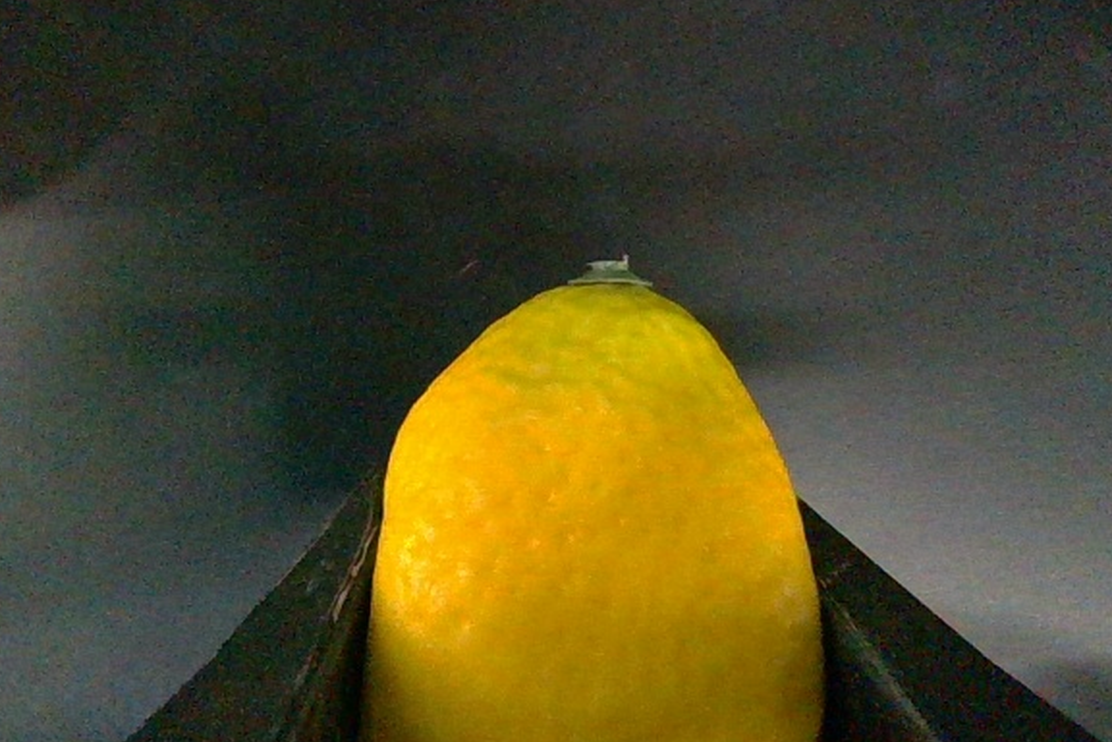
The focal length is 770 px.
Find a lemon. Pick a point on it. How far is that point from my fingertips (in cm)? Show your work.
Where the fingertips would meet: pixel (556, 499), depth ≈ 10.0 cm
Lemon: pixel (597, 592), depth ≈ 6.7 cm
Ahead = object depth - fingertip depth = 6.7 - 10.0 = -3.3 cm
Right of the fingertips ≈ 0.1 cm
Down from the fingertips ≈ 0.1 cm
Total distance = √(ahead² + right² + down²) = √((-3.3)² + 0.1² + 0.1²) = 3.3 cm
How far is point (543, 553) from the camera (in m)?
0.069
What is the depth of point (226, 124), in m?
0.152
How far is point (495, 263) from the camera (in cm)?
14.9
